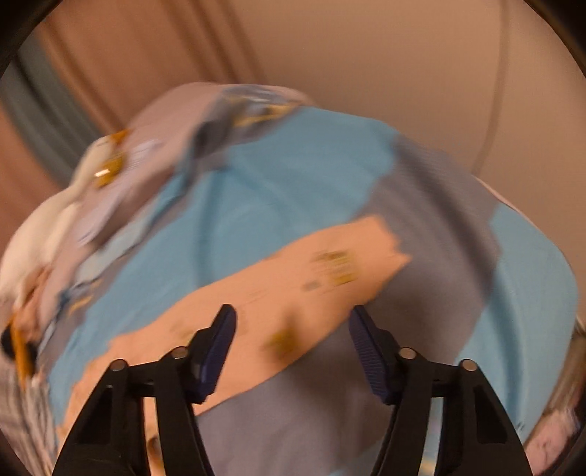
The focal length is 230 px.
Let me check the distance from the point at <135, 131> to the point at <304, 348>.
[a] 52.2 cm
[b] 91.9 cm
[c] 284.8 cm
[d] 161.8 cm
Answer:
[b]
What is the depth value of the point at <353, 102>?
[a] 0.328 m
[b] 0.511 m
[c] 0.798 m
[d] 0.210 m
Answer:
[c]
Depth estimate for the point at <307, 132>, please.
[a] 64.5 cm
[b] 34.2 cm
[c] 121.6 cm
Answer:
[b]
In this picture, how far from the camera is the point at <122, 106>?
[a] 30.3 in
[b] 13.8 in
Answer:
[a]
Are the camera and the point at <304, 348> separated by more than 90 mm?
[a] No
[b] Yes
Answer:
[b]
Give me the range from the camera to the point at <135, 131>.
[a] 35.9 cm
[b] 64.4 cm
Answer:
[b]
